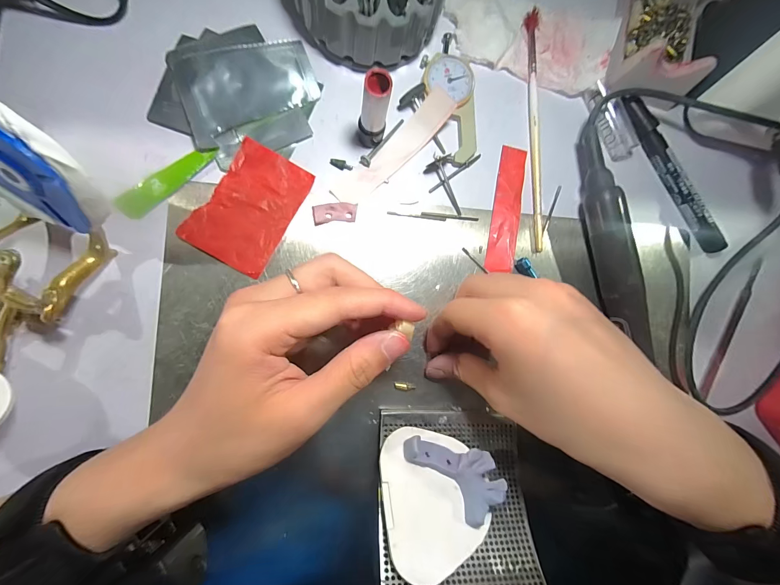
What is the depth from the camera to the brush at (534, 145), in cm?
26.1
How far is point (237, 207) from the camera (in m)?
0.23
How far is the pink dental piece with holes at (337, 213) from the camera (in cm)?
23.8
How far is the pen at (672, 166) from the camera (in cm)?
27.2
